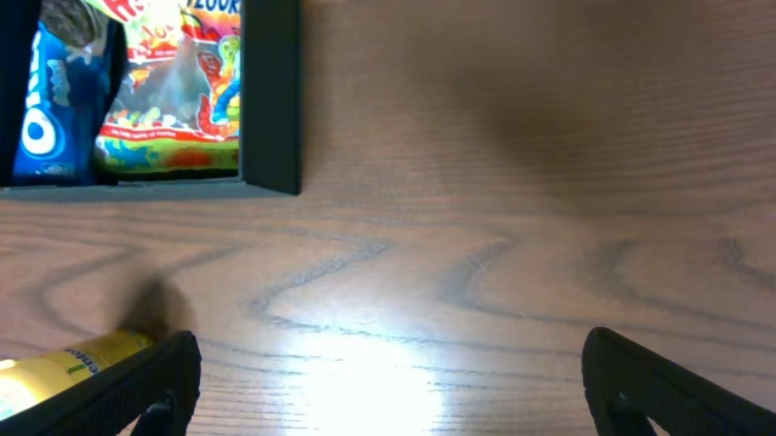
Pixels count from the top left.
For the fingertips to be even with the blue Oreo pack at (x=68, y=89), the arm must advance 20 cm.
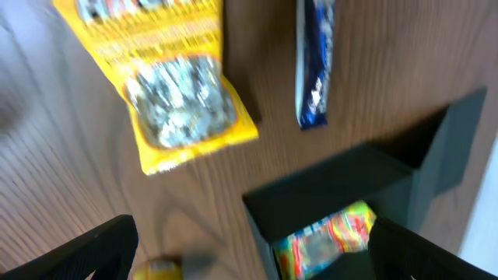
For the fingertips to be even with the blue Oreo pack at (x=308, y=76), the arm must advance 18 cm.
